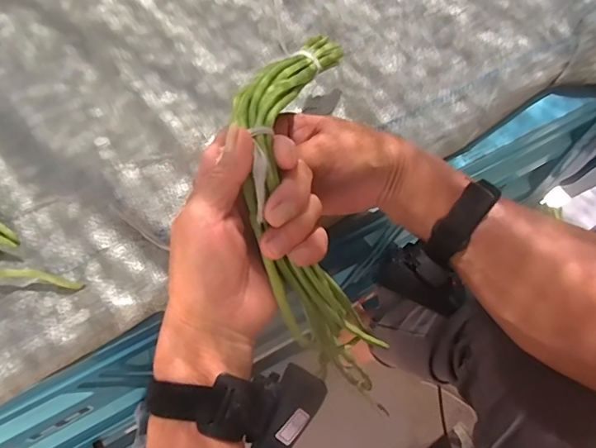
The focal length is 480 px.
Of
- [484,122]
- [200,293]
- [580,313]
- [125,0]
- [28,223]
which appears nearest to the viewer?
[200,293]

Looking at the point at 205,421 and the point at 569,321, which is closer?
the point at 205,421

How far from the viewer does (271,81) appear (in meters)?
0.35

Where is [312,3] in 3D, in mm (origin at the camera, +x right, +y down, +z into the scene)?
(17, -258, 559)

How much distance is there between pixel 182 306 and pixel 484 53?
0.43m

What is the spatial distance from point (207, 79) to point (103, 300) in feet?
0.83

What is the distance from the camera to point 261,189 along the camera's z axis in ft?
0.99

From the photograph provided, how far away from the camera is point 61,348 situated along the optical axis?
367mm

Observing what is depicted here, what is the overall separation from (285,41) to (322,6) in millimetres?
71

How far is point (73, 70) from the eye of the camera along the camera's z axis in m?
0.51

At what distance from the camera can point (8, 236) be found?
40.4 cm

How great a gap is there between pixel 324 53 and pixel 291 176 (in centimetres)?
17.9

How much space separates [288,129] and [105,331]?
215 mm

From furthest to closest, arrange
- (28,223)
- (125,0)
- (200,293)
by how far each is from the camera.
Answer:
(125,0), (28,223), (200,293)

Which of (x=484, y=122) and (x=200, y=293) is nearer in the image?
(x=200, y=293)

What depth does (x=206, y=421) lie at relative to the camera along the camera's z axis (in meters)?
0.28

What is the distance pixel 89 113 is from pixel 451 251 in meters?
0.37

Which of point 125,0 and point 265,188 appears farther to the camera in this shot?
point 125,0

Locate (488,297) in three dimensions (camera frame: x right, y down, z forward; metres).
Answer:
(0.143, 0.055, 0.359)

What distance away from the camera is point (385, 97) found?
49.7 centimetres

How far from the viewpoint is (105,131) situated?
1.547ft

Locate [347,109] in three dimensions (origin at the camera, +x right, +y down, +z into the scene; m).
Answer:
(0.049, -0.113, 0.473)

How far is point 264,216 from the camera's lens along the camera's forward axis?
0.974 feet
